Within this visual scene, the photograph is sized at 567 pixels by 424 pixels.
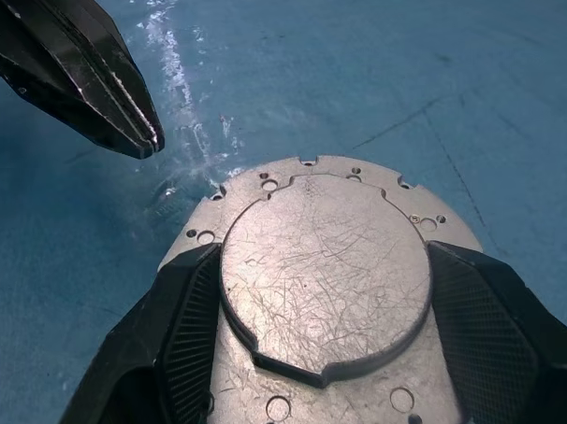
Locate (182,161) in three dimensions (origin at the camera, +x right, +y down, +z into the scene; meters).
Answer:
(-0.048, -0.024, 0.176)

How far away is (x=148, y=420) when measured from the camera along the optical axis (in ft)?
0.20

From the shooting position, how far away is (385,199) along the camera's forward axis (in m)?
0.11

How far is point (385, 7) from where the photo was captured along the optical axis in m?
0.26

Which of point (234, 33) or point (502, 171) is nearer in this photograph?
point (502, 171)

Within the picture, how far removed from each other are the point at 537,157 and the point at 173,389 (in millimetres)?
182

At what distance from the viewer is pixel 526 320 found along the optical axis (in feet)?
0.21

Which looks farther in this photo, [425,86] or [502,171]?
[425,86]

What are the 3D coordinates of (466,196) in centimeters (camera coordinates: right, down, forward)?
(7.8, -0.7, 15.8)

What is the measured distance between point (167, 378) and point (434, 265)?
0.228 feet

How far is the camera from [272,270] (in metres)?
0.10

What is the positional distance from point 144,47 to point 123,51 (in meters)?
0.15

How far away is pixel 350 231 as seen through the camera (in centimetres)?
10.2

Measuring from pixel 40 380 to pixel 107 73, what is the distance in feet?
0.33

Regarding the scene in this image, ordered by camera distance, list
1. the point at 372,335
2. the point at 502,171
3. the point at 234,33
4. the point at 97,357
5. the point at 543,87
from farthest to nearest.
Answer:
the point at 234,33 → the point at 543,87 → the point at 502,171 → the point at 372,335 → the point at 97,357

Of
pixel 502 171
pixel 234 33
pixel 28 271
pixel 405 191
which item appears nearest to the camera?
pixel 405 191

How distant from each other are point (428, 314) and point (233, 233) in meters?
0.06

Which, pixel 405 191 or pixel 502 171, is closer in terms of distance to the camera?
pixel 405 191

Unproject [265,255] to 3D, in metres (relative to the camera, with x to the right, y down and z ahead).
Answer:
(-0.005, 0.012, 0.098)

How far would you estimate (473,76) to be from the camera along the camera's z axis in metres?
0.21

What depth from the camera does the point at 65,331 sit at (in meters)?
0.13

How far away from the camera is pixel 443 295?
90 millimetres
